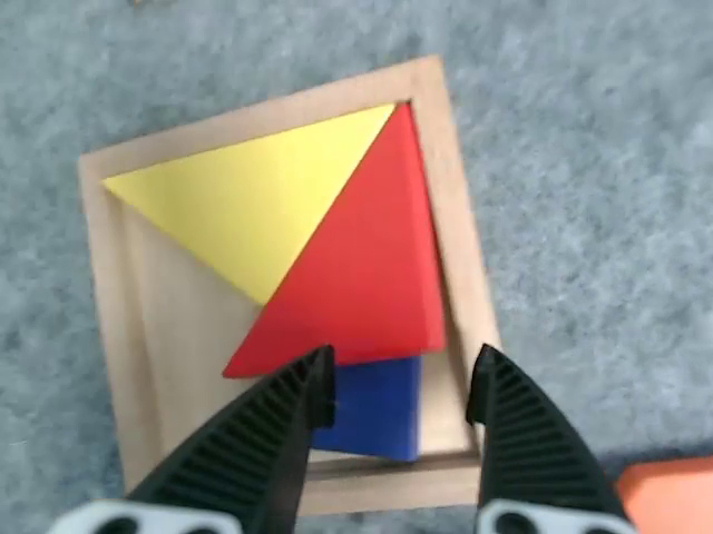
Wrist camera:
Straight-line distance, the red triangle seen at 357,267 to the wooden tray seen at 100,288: 88 millimetres.
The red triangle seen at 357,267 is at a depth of 141 millimetres.
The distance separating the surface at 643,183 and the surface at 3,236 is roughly 213 millimetres.
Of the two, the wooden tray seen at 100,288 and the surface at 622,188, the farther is the wooden tray seen at 100,288.
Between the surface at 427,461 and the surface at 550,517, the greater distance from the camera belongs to the surface at 427,461.
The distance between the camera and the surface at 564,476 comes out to 83 millimetres.
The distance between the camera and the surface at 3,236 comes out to 184 millimetres.
